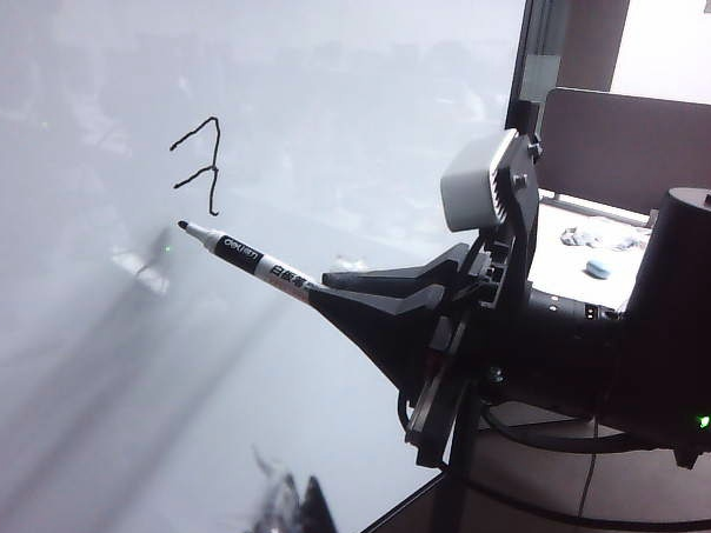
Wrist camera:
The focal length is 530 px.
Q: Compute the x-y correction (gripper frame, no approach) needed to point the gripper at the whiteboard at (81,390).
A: left 0.154 m; down 0.134 m
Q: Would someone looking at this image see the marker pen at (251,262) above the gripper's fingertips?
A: yes
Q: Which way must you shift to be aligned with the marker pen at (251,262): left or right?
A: left
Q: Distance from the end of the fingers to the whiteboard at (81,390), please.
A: 0.276 m
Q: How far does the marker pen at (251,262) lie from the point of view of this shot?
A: 0.309 m
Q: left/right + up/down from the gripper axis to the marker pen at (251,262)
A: left 0.049 m; down 0.060 m
